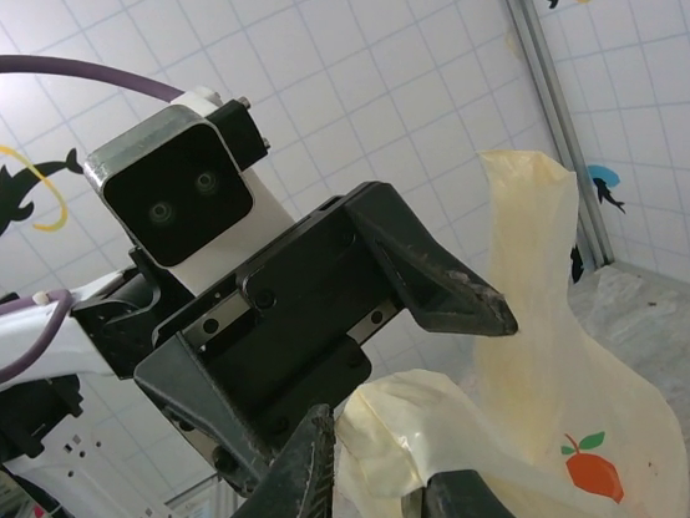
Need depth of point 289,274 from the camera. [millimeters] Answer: 189 mm.
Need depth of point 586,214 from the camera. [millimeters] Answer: 880 mm.
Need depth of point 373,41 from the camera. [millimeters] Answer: 740 mm.
